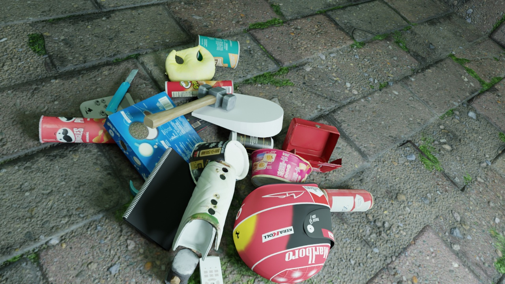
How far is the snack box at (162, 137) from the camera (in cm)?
98.0
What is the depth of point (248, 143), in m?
1.07
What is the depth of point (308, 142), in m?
1.06
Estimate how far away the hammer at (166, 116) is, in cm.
100.8
